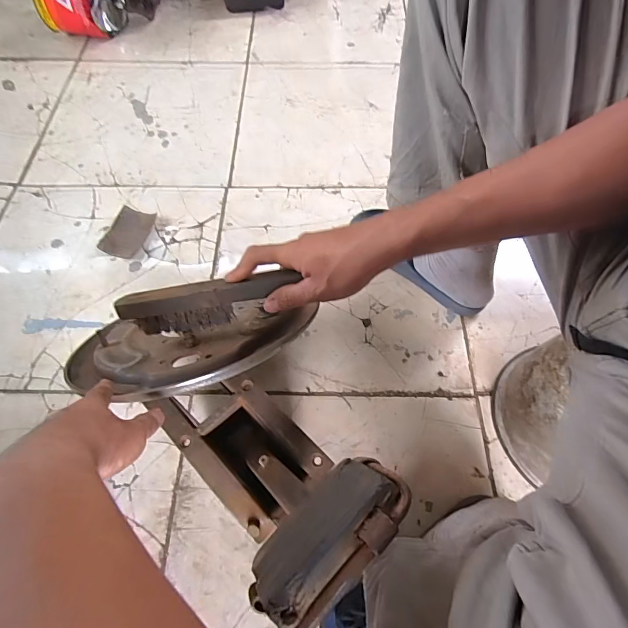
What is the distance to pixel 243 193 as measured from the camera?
2.471 feet

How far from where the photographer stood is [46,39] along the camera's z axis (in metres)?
0.951

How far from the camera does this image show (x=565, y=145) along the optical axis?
287 mm

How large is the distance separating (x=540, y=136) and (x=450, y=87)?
3.72 inches

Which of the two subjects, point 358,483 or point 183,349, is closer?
point 358,483

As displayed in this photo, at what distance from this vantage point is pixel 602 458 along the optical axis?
0.685 ft

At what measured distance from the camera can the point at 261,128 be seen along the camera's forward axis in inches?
33.04

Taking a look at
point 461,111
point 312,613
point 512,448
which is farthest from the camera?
point 512,448

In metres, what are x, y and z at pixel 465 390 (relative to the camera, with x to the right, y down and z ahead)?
(0.217, 0.109, 0.570)

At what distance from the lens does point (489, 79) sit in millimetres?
340

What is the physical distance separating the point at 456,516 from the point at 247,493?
0.217m

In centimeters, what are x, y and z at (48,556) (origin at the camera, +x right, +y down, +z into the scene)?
(-10.0, 9.1, 15.0)

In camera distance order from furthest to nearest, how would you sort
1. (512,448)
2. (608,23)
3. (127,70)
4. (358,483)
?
(127,70) → (512,448) → (608,23) → (358,483)

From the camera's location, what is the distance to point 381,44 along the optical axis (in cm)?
99.3

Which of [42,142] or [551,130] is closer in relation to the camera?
[551,130]

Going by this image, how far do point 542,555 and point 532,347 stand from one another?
512mm

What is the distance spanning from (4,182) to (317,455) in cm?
78.8

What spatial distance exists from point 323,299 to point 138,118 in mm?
742

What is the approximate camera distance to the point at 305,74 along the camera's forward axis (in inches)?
36.61

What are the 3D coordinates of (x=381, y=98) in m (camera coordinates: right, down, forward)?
(0.151, -0.480, 0.883)

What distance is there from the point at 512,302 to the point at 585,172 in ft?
1.300

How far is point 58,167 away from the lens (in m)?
0.767

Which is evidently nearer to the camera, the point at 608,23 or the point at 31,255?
the point at 608,23
